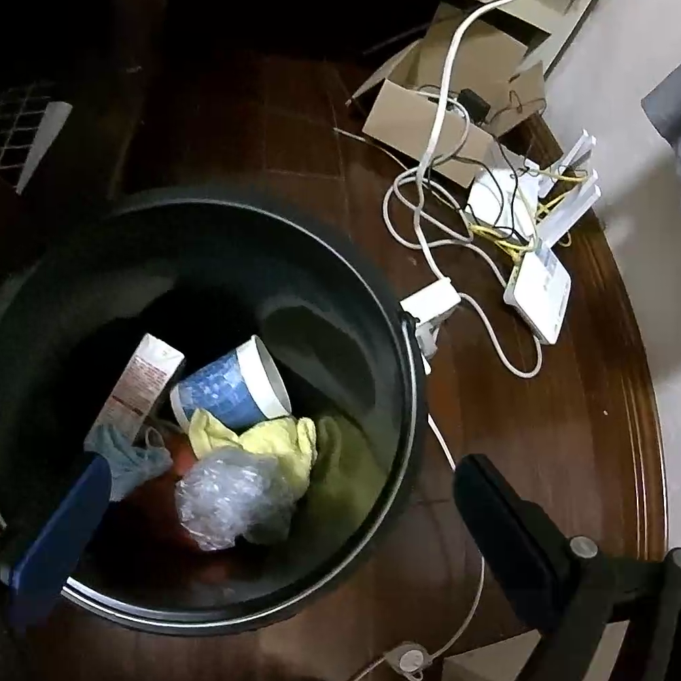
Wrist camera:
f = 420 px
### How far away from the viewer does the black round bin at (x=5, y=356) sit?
8 in.

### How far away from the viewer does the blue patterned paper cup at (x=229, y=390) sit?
13 in.

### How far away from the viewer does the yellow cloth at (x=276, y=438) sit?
13 in.

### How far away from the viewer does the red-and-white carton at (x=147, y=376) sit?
13 in.

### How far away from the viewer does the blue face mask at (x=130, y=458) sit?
11 in.

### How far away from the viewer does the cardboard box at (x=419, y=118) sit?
22 in.

